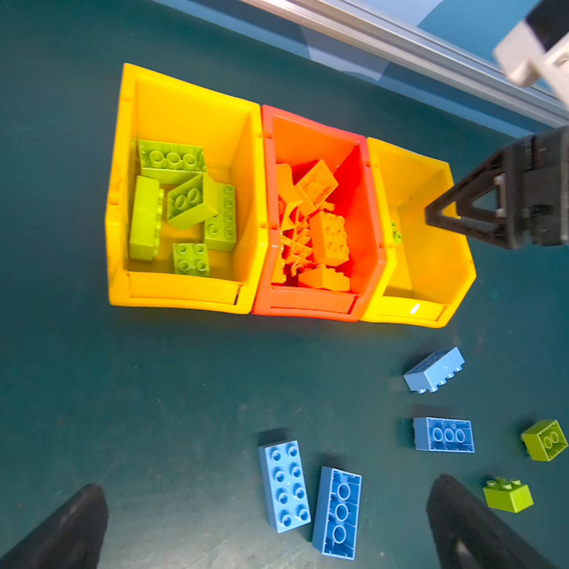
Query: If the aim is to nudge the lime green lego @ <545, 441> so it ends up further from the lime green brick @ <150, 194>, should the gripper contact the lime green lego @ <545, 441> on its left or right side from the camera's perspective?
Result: left
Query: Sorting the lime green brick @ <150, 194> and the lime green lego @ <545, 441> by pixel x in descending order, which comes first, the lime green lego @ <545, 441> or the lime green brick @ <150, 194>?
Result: the lime green lego
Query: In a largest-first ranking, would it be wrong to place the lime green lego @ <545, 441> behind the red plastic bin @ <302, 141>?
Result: no
